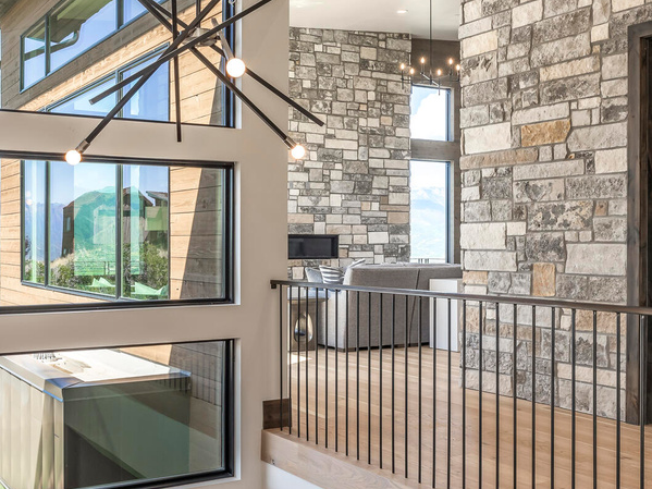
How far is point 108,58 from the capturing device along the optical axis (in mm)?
4391

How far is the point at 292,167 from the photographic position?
32.5 ft

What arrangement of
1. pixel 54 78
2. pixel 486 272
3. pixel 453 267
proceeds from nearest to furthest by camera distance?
1. pixel 54 78
2. pixel 486 272
3. pixel 453 267

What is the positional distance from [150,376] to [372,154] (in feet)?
21.9

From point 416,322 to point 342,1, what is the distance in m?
4.00

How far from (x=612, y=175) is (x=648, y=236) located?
0.43 metres

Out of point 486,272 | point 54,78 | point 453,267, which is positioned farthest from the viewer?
point 453,267

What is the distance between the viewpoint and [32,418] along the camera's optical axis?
13.9 ft

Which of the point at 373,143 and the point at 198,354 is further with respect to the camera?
the point at 373,143

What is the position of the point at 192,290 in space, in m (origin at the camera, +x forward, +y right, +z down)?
(4.68, -0.83, 0.28)

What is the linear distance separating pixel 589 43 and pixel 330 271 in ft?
14.4

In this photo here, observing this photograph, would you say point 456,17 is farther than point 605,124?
Yes

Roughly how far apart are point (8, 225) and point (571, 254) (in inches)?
139

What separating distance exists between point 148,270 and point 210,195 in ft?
2.00

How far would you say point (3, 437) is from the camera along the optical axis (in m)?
4.16

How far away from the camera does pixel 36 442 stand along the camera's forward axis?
424 centimetres

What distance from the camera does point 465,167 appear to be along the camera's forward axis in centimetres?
595

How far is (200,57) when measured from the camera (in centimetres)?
285

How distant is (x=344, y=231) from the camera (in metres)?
10.5

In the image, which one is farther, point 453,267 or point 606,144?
point 453,267

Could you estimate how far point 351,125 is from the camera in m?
10.5

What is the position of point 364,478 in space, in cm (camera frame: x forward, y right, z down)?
(393, 19, 120)

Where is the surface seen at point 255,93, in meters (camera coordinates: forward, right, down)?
(4.76, -0.45, -0.95)
